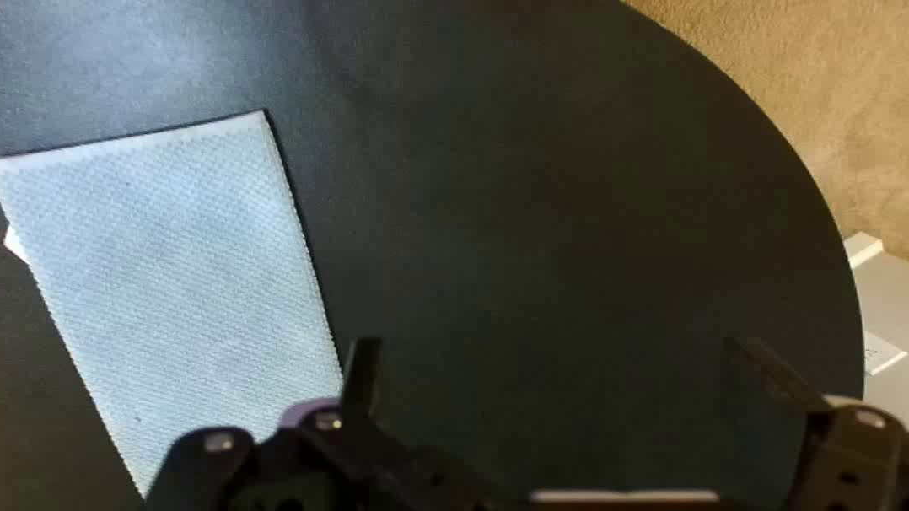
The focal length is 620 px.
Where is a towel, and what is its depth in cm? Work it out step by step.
Pixel: (153, 217)
Edges: (59, 330), (298, 221)
Size in the image = √((298 − 59)² + (330 − 221)²) = 263 px
Actual size ≈ 17.6 cm
Distance from the camera = focal length × actual size / size in the image = 620 × 17.6 / 263 = 41.5 cm
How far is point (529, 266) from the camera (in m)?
0.483
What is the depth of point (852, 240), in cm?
138.2
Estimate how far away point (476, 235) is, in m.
0.462
